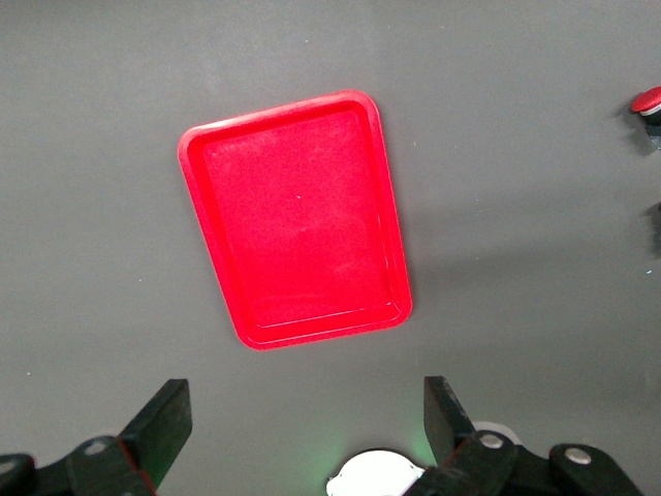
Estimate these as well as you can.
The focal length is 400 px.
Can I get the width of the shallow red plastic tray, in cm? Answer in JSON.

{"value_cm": 26.4}

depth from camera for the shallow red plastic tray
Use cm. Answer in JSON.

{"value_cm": 55.4}

